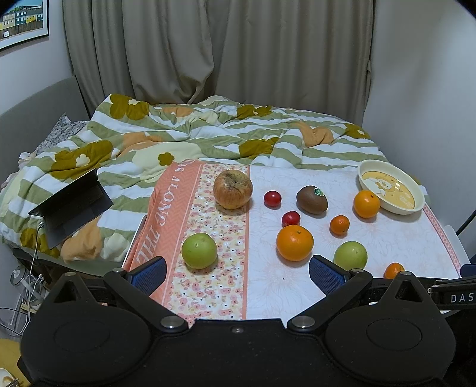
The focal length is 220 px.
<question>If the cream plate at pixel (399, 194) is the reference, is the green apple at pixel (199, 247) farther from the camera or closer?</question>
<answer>closer</answer>
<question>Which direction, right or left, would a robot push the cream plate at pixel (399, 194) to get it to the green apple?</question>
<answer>left</answer>
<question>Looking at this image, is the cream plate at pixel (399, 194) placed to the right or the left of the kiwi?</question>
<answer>right</answer>
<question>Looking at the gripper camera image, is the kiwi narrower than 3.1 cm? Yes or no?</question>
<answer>no</answer>
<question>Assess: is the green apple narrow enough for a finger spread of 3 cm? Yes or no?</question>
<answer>no</answer>
